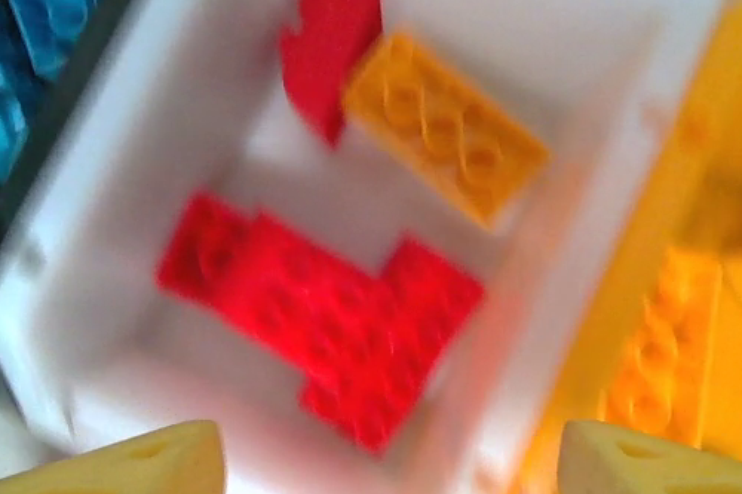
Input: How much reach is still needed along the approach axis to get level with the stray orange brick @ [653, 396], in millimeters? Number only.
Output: 67
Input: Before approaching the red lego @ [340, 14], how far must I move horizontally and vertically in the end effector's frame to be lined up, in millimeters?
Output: left 15; up 54
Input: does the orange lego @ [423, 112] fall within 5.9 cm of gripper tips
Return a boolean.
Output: False
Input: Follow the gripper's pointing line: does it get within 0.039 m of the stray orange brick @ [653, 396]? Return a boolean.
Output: False
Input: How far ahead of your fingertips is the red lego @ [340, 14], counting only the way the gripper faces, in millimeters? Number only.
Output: 120
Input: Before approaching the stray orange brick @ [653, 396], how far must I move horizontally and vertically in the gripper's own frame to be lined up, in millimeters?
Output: right 80; down 50
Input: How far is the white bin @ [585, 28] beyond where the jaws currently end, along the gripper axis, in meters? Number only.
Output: 0.095
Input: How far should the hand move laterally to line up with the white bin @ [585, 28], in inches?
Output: right 2.1
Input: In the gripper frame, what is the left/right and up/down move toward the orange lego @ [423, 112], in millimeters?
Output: right 10; up 26
